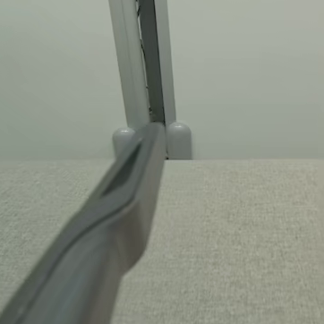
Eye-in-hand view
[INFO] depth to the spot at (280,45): 631 mm
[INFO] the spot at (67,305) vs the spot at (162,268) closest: the spot at (67,305)
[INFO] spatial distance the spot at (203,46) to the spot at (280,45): 117 mm
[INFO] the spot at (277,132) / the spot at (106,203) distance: 644 mm
